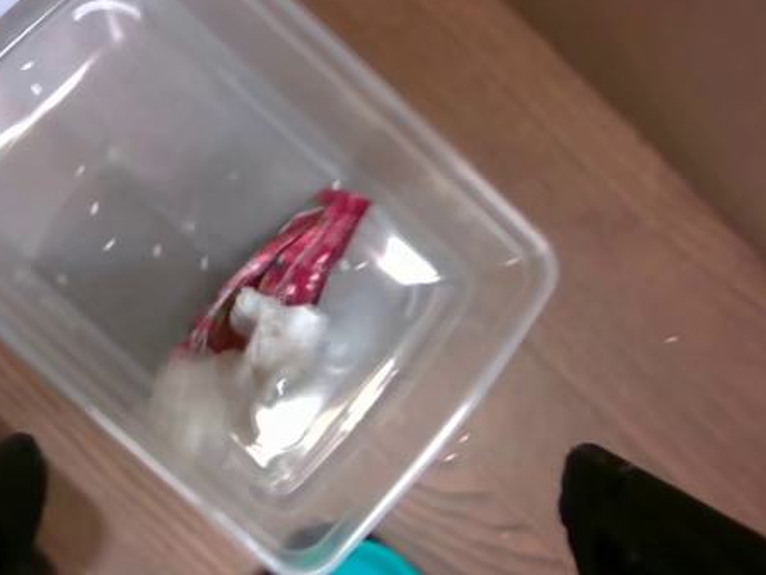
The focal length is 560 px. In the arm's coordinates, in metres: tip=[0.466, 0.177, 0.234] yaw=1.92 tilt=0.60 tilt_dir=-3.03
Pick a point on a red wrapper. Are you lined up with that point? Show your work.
Red wrapper: at (287, 270)
Spot straight below the gripper: (241, 377)
Error right in the image ~ 0.022 m
Error up in the image ~ 0.059 m
Image right, in the arm's axes = (cos(yaw), sin(yaw)) = (cos(1.92), sin(1.92)) = (-0.342, 0.940)
Image up, in the arm's axes = (-sin(yaw), cos(yaw)) = (-0.940, -0.342)
Move = error right * image right + error up * image up = 0.022 * (-0.342, 0.940) + 0.059 * (-0.940, -0.342) = (-0.063, 0.001) m
Goal = tip + move = (0.466, 0.177) + (-0.063, 0.001) = (0.403, 0.178) m
Distance to move = sqrt((-0.063)**2 + 0.001**2) = 0.063 m
Lined up (within 0.02 m)? 0.063 >= 0.02, so no
